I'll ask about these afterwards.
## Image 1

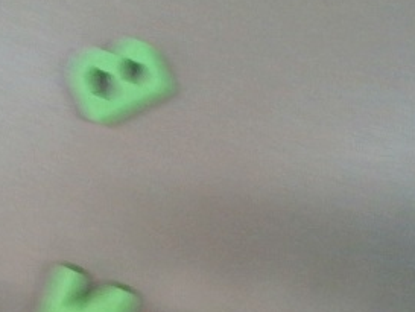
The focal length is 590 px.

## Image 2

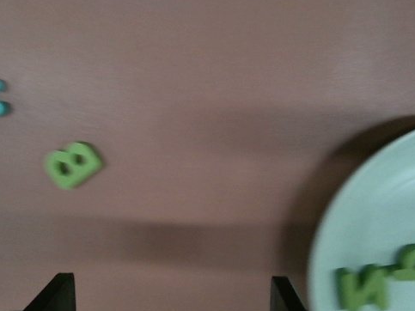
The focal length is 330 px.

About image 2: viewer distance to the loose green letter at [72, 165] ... 21.1 cm
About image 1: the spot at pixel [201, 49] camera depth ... 22.2 cm
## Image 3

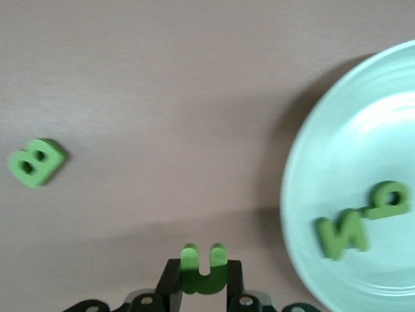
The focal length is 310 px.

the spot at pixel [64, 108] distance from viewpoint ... 20.7 cm
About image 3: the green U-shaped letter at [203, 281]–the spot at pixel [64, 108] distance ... 14.4 cm
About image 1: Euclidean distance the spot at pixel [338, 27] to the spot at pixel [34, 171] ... 12.3 cm
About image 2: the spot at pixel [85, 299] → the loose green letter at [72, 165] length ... 9.9 cm
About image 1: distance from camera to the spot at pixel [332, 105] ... 22.8 cm
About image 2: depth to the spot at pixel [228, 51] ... 21.5 cm
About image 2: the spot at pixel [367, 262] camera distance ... 23.3 cm
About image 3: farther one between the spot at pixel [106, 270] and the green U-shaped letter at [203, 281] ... the spot at pixel [106, 270]
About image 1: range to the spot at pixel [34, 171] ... 21.6 cm
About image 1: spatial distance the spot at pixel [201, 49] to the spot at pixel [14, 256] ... 10.4 cm
